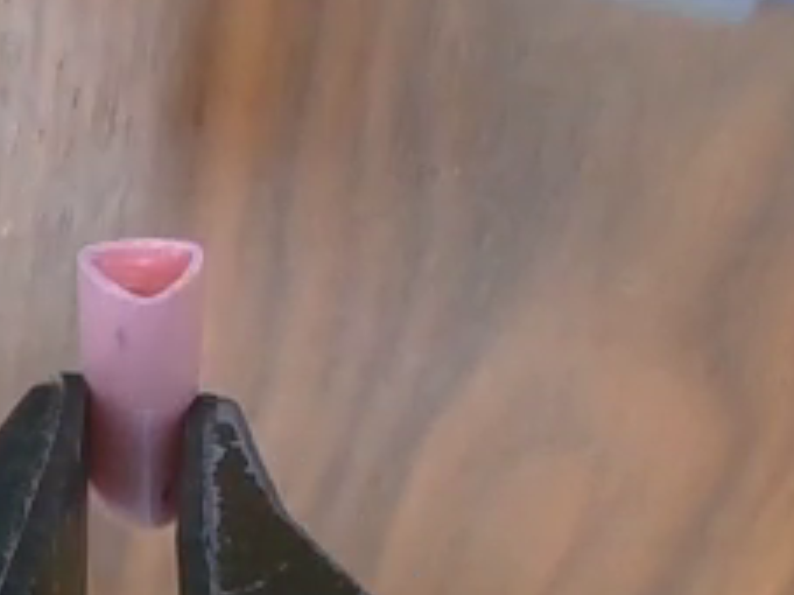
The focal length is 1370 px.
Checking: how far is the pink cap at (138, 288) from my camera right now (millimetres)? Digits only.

141

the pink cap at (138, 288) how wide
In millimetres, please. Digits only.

11

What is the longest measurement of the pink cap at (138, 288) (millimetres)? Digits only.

31

